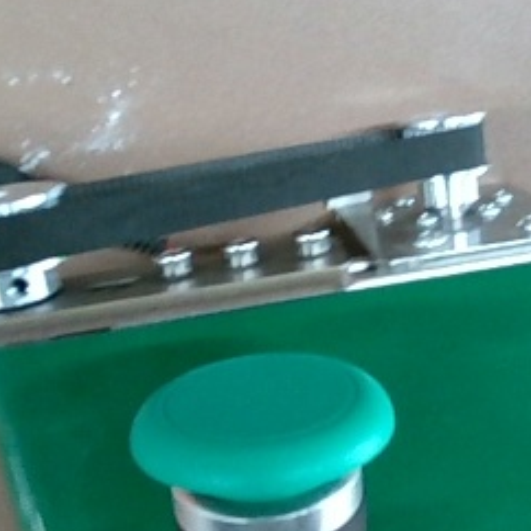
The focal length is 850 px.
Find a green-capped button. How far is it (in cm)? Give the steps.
Position in the image: (266, 426)
Endpoints: (132, 427), (393, 427)
Span in the image = 393 - 132 = 261 px
Real span ~ 3.7 cm
Depth = focal length * real span / span in the image = 850 * 3.7 / 261 = 12.0 cm
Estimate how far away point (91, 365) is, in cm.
17.0
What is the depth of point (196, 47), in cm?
21.9
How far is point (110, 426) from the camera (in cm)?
17.5
